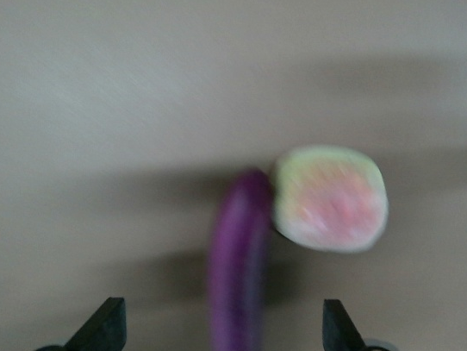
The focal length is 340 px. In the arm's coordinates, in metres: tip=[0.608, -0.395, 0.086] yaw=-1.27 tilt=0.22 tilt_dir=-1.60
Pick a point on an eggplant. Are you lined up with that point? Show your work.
Eggplant: at (237, 271)
Spot straight below the gripper: (211, 257)
Error right in the image: about 0.016 m
Error up in the image: about -0.006 m
Image right, in the arm's axes = (cos(yaw), sin(yaw)) = (cos(-1.27), sin(-1.27)) = (0.296, -0.955)
Image up, in the arm's axes = (-sin(yaw), cos(yaw)) = (0.955, 0.296)
Move = error right * image right + error up * image up = 0.016 * (0.296, -0.955) + (-0.006) * (0.955, 0.296) = (-0.001, -0.017) m
Target = tip + move = (0.608, -0.395) + (-0.001, -0.017) = (0.607, -0.412) m
Distance to move = sqrt((-0.001)^2 + (-0.017)^2) = 0.017 m
Lined up (within 0.02 m)? 0.017 < 0.02, so yes
